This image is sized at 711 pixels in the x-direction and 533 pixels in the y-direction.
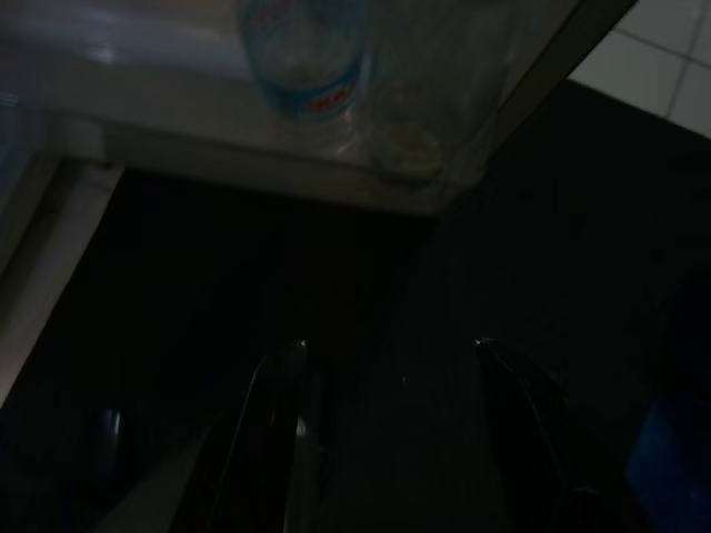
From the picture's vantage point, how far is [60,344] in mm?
661

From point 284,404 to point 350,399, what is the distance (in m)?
0.596

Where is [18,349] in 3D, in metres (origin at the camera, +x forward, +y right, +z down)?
(0.657, -0.499, 0.131)

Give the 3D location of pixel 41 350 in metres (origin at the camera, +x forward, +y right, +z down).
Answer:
(0.657, -0.466, 0.132)

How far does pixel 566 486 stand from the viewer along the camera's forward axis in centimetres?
7.2

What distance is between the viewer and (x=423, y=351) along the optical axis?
66.8cm

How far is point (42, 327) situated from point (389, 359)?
0.520 metres

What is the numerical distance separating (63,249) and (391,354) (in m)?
0.530

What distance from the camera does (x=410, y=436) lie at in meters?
0.646

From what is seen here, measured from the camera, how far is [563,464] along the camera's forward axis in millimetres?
74

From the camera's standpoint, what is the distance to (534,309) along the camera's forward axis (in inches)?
27.05

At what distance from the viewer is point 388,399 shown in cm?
65.5

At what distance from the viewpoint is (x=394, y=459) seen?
64.0cm

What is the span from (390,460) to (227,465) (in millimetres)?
630

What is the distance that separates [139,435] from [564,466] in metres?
0.704

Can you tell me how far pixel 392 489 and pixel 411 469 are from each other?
3.8 cm

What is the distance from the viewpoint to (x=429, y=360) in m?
0.666

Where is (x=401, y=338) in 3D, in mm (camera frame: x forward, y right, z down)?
(670, 66, 116)
